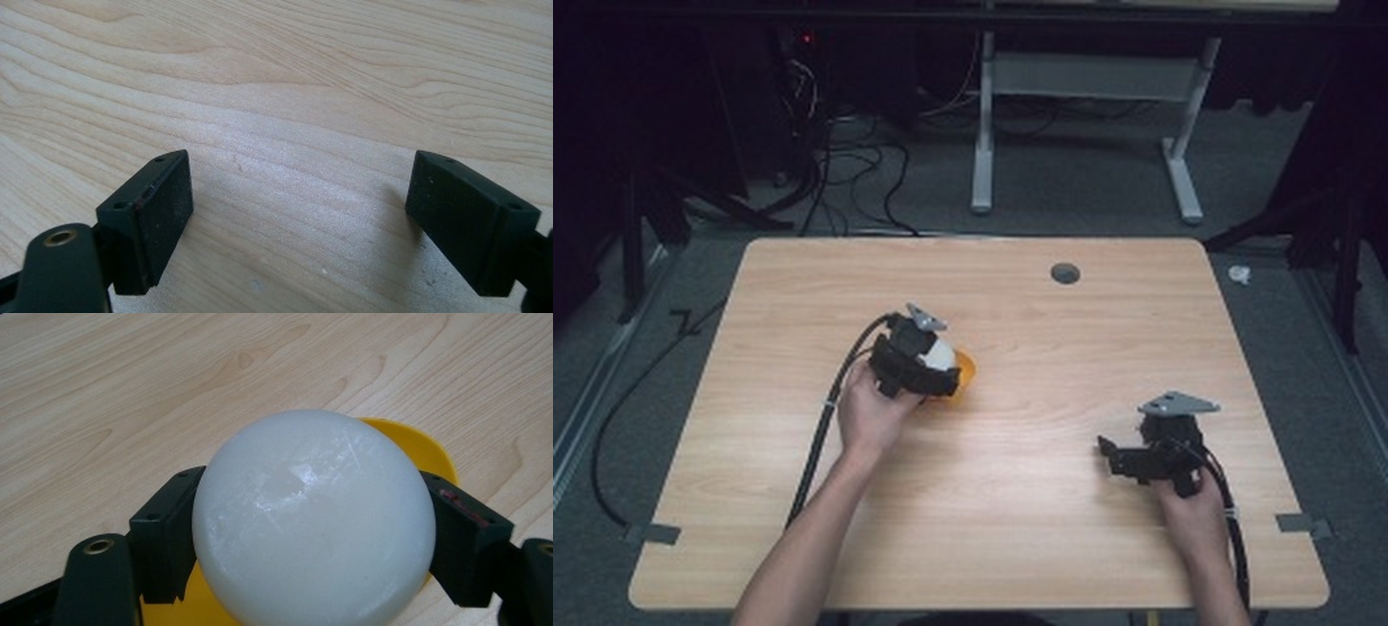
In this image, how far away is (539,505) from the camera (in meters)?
0.151

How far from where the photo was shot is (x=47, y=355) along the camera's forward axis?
0.729 ft

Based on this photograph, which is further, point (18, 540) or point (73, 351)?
point (73, 351)

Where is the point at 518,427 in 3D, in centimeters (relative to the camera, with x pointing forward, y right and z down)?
(17.0, 14.6, -2.6)

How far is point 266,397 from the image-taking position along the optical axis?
7.54 inches

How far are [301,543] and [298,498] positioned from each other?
0.42 inches

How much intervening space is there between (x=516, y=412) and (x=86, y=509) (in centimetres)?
26.9

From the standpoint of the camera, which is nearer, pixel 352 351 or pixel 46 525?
pixel 46 525

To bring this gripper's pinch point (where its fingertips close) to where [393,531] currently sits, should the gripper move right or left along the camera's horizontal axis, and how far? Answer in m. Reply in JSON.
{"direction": "right", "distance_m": 0.018}

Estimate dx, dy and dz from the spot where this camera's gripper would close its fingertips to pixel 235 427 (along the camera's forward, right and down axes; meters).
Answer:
(0.070, -0.036, -0.035)

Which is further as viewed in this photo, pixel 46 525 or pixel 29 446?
pixel 29 446

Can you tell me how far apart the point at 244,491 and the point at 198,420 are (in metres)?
0.129

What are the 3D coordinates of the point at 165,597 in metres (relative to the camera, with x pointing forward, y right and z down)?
(0.070, -0.028, 0.032)

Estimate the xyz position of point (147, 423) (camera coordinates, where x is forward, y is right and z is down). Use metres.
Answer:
(0.190, -0.088, -0.031)

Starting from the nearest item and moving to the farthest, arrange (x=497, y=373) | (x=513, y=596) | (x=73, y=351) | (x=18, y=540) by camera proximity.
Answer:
1. (x=513, y=596)
2. (x=18, y=540)
3. (x=497, y=373)
4. (x=73, y=351)

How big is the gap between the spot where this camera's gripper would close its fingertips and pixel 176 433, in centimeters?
10.8

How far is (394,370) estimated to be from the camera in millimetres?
193

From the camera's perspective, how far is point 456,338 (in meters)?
0.201

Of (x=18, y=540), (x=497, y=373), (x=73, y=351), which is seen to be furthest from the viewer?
(x=73, y=351)

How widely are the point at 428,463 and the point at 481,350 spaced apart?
0.144 meters

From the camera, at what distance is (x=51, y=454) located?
18.5 cm

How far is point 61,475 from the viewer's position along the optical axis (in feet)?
0.585

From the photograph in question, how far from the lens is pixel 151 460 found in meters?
0.178

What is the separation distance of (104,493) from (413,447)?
17.1 cm

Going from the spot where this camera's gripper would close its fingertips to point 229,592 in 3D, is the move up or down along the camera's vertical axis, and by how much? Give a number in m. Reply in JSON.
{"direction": "down", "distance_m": 0.021}

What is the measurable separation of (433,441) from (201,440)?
13.1cm

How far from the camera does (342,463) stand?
73 millimetres
